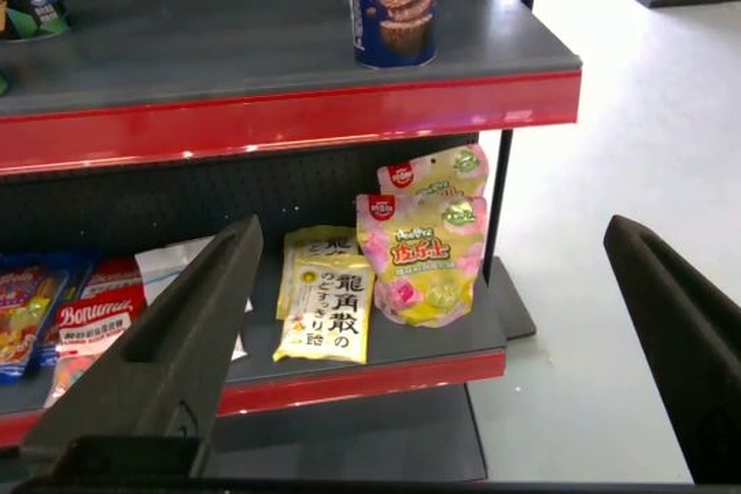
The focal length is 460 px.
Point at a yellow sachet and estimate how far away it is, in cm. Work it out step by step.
Pixel: (325, 323)
Endpoints: (291, 305), (369, 313)
Span in the image = sqrt((369 - 291)^2 + (313 - 305)^2) = 78 px
Real span ≈ 11.9 cm
Distance from the camera = focal length * real span / span in the image = 460 * 11.9 / 78 = 70.2 cm
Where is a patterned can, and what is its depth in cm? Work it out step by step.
Pixel: (393, 22)
Endpoints: (354, 34), (435, 34)
Span in the image = 435 - 354 = 81 px
Real span ≈ 6.1 cm
Distance from the camera = focal length * real span / span in the image = 460 * 6.1 / 81 = 34.6 cm
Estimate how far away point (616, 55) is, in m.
2.31
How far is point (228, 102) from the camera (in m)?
0.33
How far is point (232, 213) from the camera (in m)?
0.79
